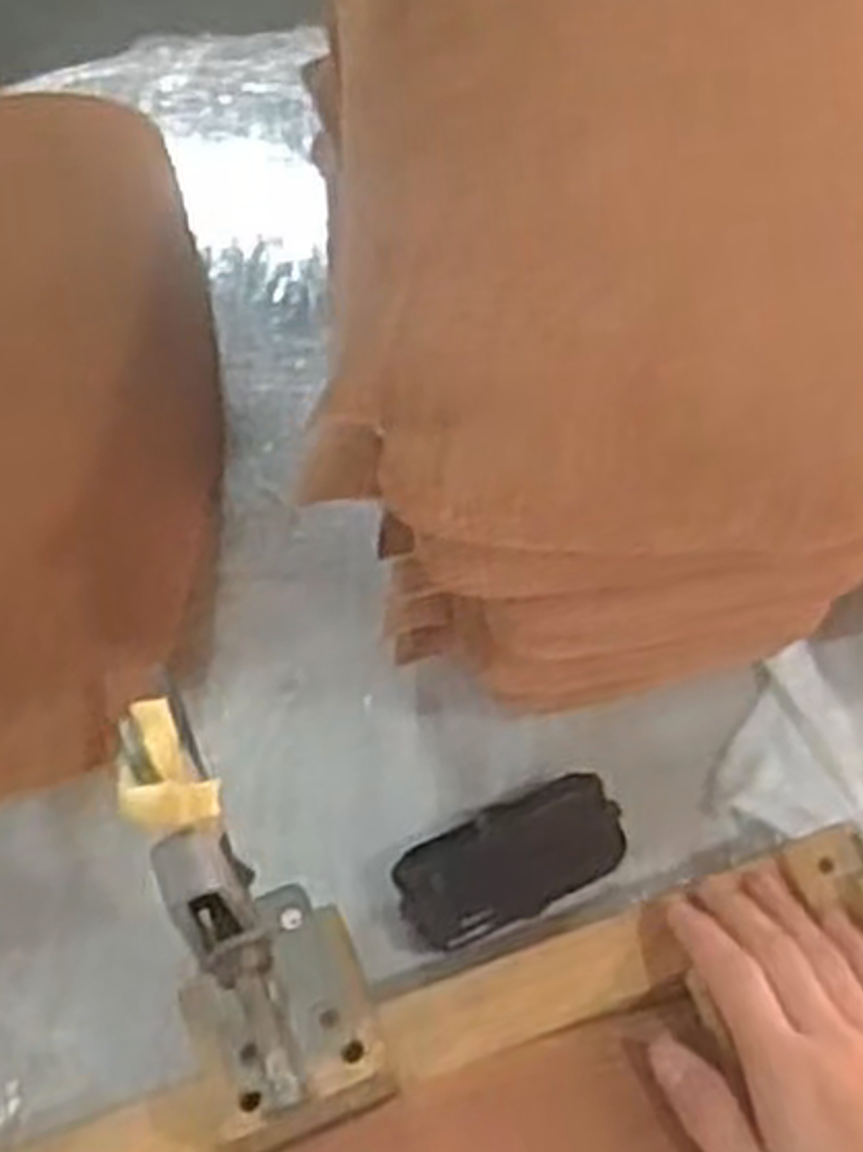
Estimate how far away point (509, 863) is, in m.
0.725
